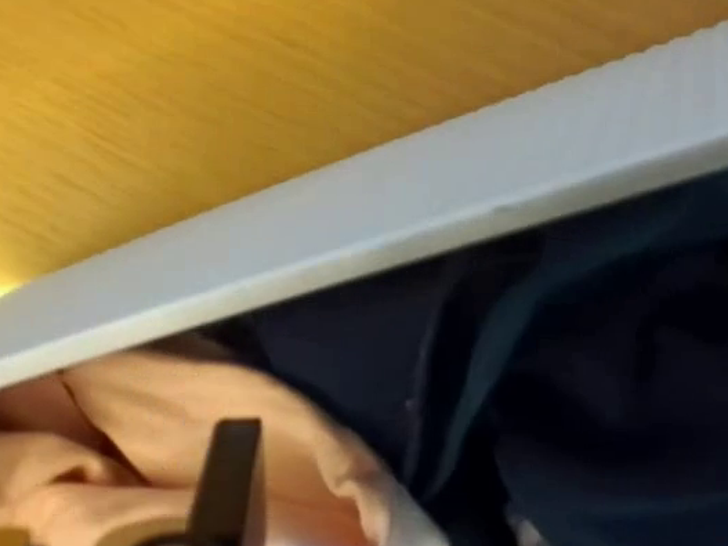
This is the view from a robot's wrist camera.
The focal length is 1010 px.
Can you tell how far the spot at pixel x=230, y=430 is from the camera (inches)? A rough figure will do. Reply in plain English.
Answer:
From where the picture was taken, the spot at pixel x=230, y=430 is about 6 in away.
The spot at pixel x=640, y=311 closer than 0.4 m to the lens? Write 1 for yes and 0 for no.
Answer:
1
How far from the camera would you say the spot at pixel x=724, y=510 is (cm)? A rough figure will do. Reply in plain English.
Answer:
Along the camera's viewing axis, the spot at pixel x=724, y=510 is 19 cm out.
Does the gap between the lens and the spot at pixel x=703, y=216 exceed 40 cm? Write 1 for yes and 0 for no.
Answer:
0
